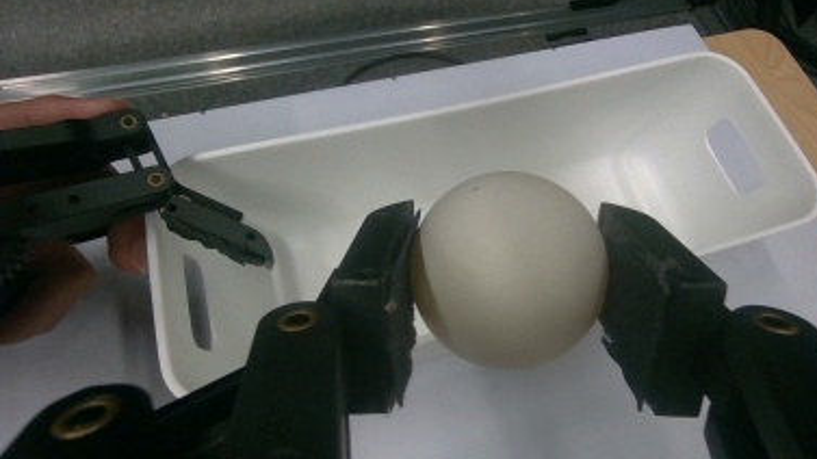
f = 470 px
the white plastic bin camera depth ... 29 cm
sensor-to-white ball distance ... 8 cm
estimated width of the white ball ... 4 cm
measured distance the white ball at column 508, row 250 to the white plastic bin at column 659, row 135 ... 24 cm
